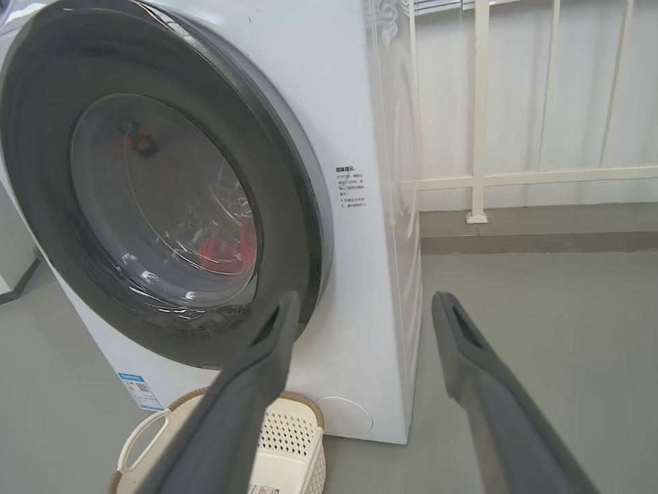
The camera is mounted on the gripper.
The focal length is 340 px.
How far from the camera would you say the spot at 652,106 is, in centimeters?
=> 104.0
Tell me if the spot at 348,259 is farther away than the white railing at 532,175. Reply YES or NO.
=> NO
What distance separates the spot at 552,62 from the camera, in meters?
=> 1.106
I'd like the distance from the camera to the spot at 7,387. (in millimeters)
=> 976
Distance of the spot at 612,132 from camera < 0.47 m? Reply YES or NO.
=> NO
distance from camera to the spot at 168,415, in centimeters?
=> 58.9
